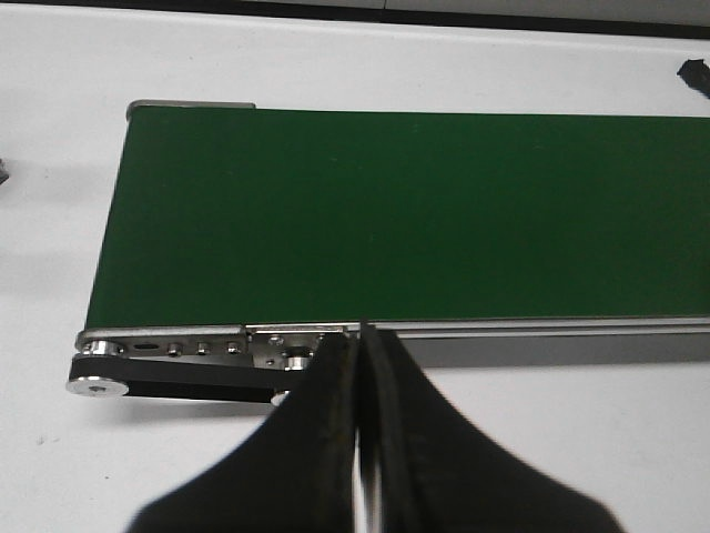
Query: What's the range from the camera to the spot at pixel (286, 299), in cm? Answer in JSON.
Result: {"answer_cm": 28.7}
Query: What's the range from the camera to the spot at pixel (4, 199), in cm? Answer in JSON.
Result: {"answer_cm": 38.3}
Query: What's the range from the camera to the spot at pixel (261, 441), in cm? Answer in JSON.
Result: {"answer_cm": 7.5}
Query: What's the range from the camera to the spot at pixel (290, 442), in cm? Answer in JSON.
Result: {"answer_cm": 7.4}
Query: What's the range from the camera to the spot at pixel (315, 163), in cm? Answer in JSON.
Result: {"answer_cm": 33.7}
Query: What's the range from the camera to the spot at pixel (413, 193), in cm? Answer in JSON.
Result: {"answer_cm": 33.2}
